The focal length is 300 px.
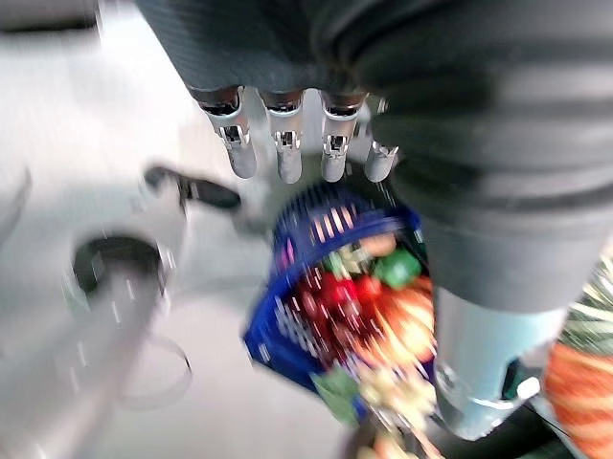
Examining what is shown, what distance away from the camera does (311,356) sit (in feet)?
1.68

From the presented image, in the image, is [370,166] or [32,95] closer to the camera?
[370,166]

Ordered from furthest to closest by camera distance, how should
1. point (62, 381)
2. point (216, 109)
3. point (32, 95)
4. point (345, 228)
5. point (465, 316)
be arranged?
1. point (32, 95)
2. point (345, 228)
3. point (62, 381)
4. point (216, 109)
5. point (465, 316)

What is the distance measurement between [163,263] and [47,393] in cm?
17.7

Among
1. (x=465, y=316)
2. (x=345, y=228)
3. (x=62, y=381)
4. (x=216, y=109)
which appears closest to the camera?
(x=465, y=316)

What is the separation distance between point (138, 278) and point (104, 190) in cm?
46.3

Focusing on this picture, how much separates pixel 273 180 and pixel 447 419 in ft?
2.11

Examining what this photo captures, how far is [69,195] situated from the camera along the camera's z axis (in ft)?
2.17

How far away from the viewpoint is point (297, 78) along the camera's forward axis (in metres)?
0.08

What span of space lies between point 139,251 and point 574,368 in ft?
1.87

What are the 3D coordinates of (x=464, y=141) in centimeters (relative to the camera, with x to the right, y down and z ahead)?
(2.5, -1.7, 4.9)

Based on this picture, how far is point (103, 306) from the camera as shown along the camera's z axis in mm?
286

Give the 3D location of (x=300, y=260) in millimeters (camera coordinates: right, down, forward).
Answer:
(-16, 17, 399)

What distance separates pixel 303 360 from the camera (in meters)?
0.50

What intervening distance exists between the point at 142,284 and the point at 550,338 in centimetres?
34.7

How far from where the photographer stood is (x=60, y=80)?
1.788ft

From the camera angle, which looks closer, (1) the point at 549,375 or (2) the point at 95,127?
(1) the point at 549,375

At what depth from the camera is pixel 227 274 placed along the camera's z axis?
830 mm

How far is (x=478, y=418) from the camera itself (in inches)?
3.30

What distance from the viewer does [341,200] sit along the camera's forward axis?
0.51 m

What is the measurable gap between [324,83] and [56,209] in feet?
2.72

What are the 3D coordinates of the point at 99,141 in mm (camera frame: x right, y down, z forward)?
(-427, -215, 606)

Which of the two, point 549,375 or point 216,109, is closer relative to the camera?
point 216,109
